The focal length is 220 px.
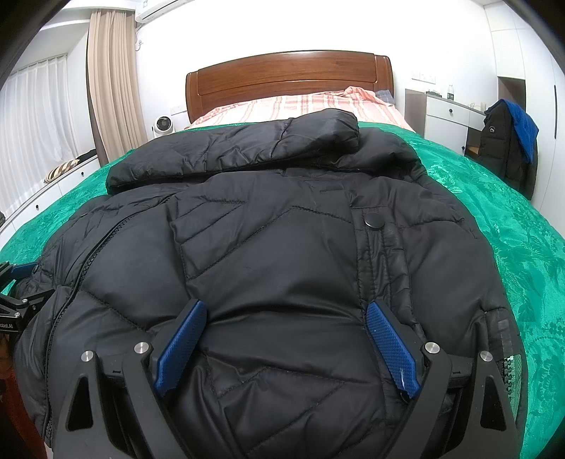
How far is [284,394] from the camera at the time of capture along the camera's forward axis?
0.067 meters

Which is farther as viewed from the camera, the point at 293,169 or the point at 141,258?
the point at 293,169

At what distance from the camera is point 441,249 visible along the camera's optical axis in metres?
0.107

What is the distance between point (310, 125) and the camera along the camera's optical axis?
0.749 ft

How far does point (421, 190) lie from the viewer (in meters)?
0.157

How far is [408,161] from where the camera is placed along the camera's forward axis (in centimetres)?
20.5

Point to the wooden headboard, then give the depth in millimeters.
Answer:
(290, 74), 1459 millimeters

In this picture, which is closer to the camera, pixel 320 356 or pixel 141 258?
pixel 320 356

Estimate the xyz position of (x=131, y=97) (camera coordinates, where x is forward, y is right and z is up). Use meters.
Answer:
(1.643, -1.744, 1.668)

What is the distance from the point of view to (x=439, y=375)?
4.5 cm

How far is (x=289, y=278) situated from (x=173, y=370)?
0.066 metres

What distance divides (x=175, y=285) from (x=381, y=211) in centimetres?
14.0

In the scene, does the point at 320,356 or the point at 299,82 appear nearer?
the point at 320,356

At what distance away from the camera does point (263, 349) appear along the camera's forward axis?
3.28 inches

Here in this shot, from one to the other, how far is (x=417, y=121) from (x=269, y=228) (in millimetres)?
1853

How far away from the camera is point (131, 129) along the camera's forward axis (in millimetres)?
1854

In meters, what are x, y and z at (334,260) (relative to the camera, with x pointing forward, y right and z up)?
(0.112, 0.027, -0.010)

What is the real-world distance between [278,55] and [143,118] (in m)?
1.765

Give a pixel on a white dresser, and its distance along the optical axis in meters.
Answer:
(448, 117), 1.072 meters

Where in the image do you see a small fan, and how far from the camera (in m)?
(162, 125), 1.955 m
